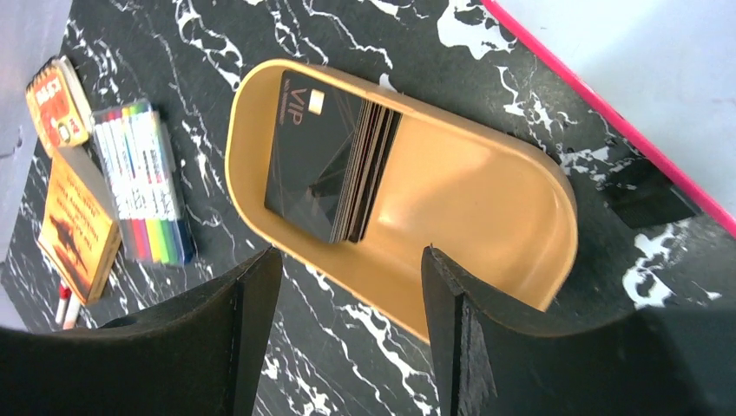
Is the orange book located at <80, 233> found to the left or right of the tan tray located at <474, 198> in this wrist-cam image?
left

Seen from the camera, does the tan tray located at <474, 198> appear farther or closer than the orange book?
closer

